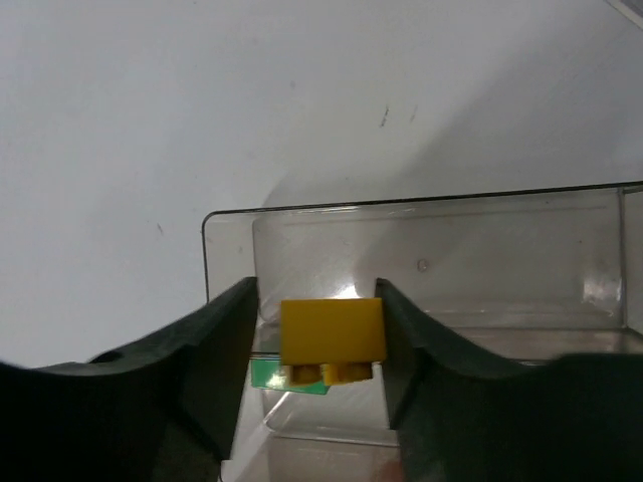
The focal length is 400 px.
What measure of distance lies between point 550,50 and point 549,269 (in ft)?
0.407

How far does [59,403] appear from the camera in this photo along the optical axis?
0.152ft

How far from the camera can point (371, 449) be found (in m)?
0.259

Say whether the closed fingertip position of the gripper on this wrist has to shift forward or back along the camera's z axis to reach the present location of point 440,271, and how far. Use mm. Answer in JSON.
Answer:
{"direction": "forward", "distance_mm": 92}

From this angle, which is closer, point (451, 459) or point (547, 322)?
point (451, 459)

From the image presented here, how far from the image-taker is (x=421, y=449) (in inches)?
2.77

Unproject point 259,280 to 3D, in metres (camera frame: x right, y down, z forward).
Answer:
(-0.049, 0.029, 0.271)

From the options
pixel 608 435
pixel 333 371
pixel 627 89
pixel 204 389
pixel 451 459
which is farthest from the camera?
pixel 627 89

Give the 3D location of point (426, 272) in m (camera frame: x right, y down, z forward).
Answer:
(0.059, 0.021, 0.243)

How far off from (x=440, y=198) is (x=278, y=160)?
0.353 feet

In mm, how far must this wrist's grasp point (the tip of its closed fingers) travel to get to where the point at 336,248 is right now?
109

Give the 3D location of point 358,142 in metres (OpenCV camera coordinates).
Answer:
(0.017, -0.061, 0.249)

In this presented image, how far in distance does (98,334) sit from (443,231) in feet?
0.894

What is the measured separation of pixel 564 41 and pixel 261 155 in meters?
0.191

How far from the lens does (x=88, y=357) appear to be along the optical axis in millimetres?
312

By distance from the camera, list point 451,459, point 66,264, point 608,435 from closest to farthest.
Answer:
point 608,435 < point 451,459 < point 66,264

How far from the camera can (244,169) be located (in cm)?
26.9

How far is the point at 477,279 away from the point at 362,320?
128 millimetres

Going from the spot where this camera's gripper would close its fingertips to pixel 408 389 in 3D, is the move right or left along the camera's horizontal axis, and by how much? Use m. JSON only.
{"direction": "right", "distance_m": 0.023}

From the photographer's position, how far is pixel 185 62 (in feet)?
0.906

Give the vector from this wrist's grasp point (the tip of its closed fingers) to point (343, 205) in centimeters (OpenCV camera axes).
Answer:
(1.4, -4.0, 10.4)

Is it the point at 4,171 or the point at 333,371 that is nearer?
the point at 333,371

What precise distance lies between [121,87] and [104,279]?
0.146m

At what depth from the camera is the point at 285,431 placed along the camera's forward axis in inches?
10.75

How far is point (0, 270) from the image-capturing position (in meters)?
0.329

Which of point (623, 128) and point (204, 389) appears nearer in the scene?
point (204, 389)

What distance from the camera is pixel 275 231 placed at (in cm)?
26.6
